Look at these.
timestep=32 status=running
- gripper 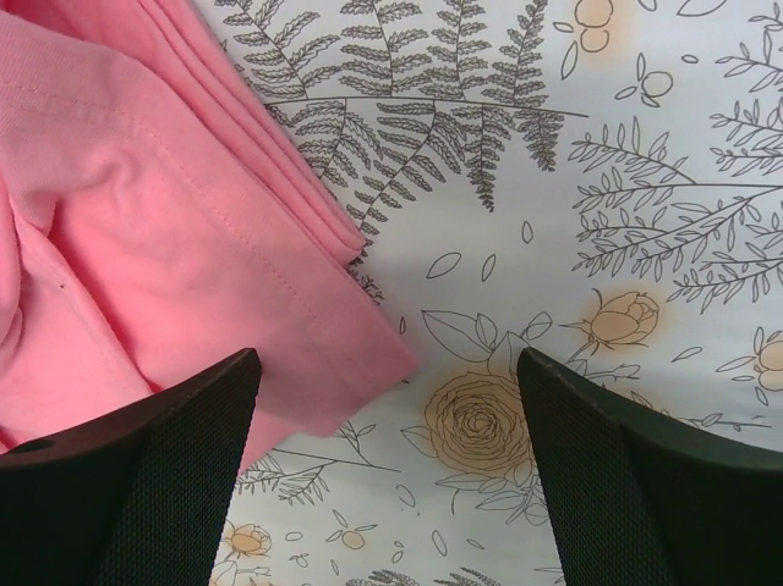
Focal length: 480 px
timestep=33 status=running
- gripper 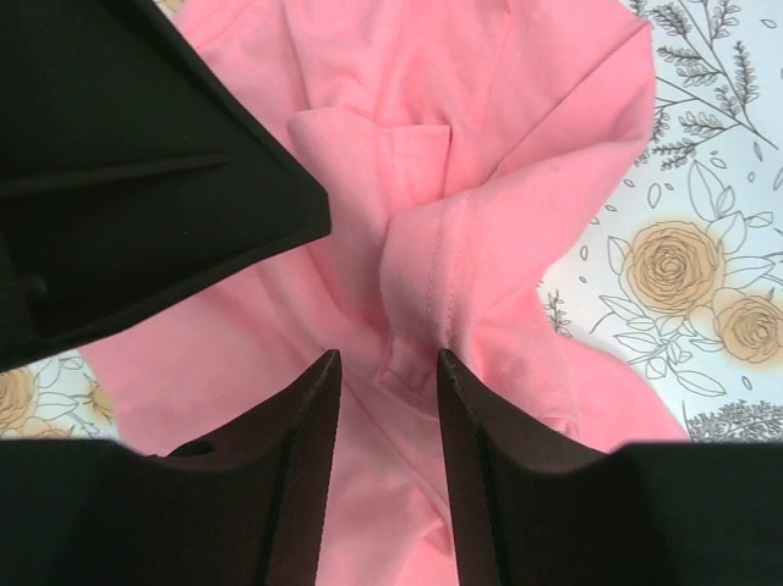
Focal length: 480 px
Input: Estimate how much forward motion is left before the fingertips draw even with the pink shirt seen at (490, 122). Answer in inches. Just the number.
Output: 4.0
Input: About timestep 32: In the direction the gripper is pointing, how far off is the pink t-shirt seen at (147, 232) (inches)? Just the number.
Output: 1.3
